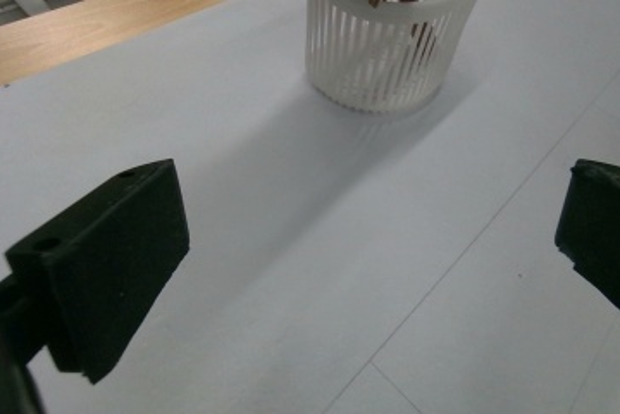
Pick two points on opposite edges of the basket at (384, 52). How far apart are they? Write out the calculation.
Real span ≈ 11.0 cm
Edge pixels: (305, 56), (453, 56)
Span in pixels = 453 - 305 = 148 px
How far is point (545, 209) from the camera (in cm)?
26.3
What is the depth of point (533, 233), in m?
0.25
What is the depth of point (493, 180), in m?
0.27
